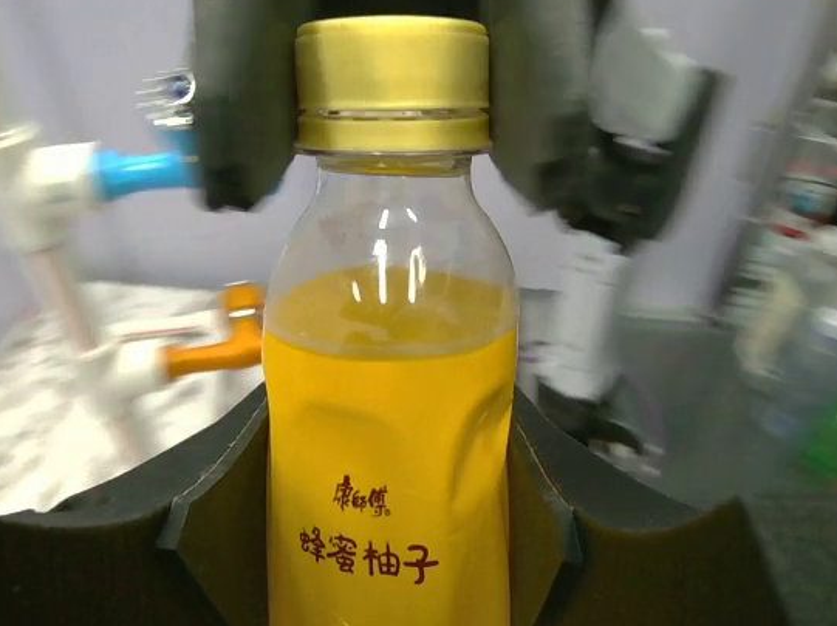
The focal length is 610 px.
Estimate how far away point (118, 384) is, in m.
0.411
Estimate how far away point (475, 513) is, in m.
0.095
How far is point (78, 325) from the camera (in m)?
0.375
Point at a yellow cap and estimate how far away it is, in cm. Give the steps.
Pixel: (389, 84)
Endpoints: (392, 16), (392, 150)
Apparent size = 150 - 16 = 134 px
Physical size ≈ 1.8 cm
Depth = focal length * physical size / apparent size = 610 * 1.8 / 134 = 8.2 cm
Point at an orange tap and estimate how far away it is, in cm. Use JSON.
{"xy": [237, 351], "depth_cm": 43.6}
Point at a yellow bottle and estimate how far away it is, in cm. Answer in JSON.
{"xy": [392, 316], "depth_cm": 8.9}
